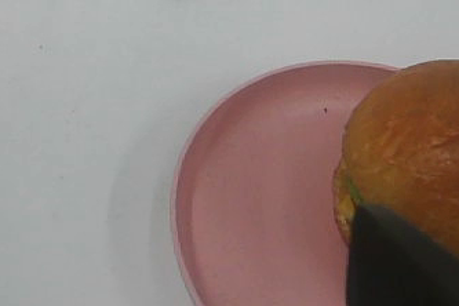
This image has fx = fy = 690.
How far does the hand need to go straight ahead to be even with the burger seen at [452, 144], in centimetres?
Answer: 16 cm
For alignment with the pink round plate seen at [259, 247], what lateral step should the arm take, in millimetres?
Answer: right by 63 mm
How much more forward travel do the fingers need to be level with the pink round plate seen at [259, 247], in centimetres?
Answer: 21 cm
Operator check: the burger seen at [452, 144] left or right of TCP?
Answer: right
